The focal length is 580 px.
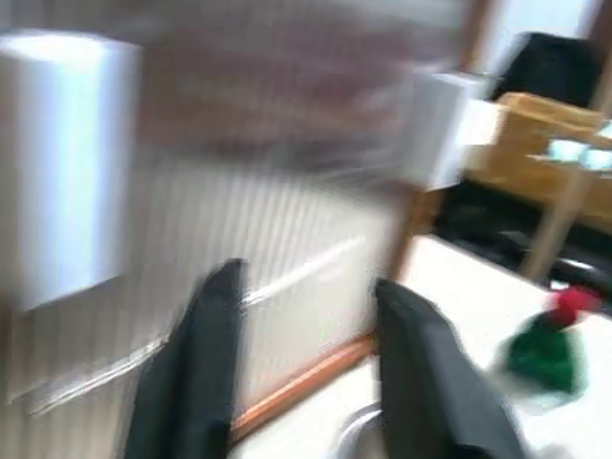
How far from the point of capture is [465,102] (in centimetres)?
31.3

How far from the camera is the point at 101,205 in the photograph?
13.9cm

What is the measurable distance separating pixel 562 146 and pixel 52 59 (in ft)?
3.249

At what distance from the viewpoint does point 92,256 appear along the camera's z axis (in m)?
0.141

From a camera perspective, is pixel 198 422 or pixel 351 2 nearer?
pixel 198 422

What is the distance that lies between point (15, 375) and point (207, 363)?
11.7 centimetres

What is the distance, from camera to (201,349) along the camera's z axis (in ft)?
0.257

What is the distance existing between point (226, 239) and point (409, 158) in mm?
143

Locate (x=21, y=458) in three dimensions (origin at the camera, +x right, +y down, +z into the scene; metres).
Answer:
(-0.092, 0.074, 0.180)

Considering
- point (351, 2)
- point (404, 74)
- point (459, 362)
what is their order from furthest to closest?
point (404, 74) > point (351, 2) > point (459, 362)

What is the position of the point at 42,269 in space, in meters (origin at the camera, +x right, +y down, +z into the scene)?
(-0.063, 0.009, 0.135)

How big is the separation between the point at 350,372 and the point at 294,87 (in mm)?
227

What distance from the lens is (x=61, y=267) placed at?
136 millimetres

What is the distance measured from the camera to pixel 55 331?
17.0cm

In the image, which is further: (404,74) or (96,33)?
(404,74)

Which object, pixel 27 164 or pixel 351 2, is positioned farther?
pixel 351 2

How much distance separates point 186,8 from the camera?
0.162m

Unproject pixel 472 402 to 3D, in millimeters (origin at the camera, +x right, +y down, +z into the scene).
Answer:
(23, 24, 81)

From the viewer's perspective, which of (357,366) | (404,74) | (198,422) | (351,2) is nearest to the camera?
(198,422)

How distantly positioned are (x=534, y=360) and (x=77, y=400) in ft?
0.942

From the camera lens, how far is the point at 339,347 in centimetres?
37.1

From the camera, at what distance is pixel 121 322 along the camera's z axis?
0.193 meters

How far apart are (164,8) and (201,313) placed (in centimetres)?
10.4
